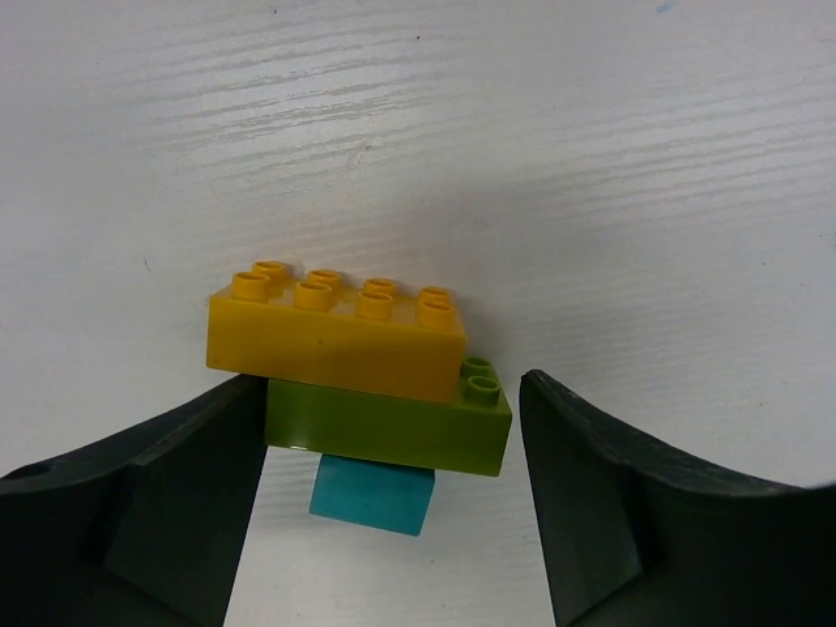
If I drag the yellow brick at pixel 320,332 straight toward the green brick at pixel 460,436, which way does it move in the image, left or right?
right
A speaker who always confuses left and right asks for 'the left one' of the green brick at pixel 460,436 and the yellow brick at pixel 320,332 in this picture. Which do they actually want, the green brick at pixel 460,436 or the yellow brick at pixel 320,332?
the green brick
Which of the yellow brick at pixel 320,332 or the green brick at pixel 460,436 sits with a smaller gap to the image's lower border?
the green brick
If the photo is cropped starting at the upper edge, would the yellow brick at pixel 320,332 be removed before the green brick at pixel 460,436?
yes
